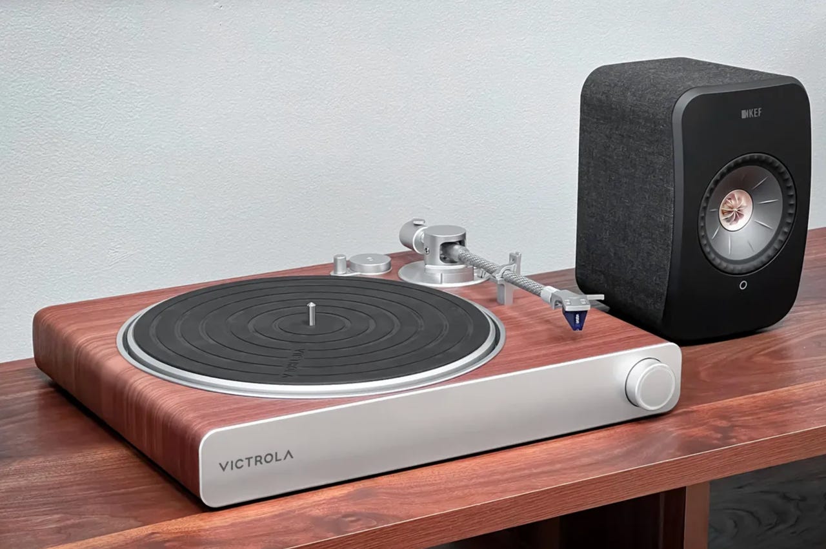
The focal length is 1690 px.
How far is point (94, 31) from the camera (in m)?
1.85
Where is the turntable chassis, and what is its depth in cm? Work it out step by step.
Position in the image: (346, 427)
Endpoints: (59, 383), (678, 393)
Apparent size = sqrt((678 - 59)^2 + (393 - 383)^2) = 619 px
Actual size ≈ 45.8 cm
Distance = focal length * actual size / apparent size = 1690 * 45.8 / 619 = 125.0 cm
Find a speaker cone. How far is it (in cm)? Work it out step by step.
Position in the image: (746, 213)
Endpoints: (725, 271), (768, 155)
Apparent size = sqrt((768 - 725)^2 + (271 - 155)^2) = 124 px
Actual size ≈ 10.8 cm
Distance = focal length * actual size / apparent size = 1690 * 10.8 / 124 = 147.2 cm
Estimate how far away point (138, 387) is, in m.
1.24
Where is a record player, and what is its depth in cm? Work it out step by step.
Position in the image: (351, 368)
Endpoints: (53, 378), (678, 353)
Apparent size = sqrt((678 - 53)^2 + (378 - 353)^2) = 625 px
Actual size ≈ 47.9 cm
Distance = focal length * actual size / apparent size = 1690 * 47.9 / 625 = 129.5 cm
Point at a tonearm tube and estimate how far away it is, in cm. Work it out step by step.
Position in the image: (478, 268)
Endpoints: (399, 238), (587, 310)
Apparent size = sqrt((587 - 399)^2 + (310 - 238)^2) = 201 px
Actual size ≈ 17.8 cm
Distance = focal length * actual size / apparent size = 1690 * 17.8 / 201 = 149.7 cm
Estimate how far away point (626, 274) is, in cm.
150.2
